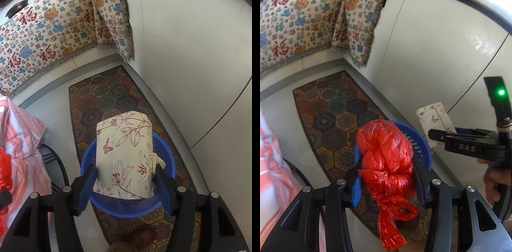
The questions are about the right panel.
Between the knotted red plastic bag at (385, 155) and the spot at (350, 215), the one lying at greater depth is the spot at (350, 215).
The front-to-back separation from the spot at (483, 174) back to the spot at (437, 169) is 7.8 inches.
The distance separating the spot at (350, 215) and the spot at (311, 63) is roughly 39.1 inches.
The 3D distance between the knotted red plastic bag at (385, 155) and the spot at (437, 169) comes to 22.3 inches.
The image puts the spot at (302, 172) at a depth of 18.7 inches.
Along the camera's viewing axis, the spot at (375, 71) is 25.8 inches out.
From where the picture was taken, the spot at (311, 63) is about 26.3 inches away.
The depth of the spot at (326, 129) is 25.1 inches.
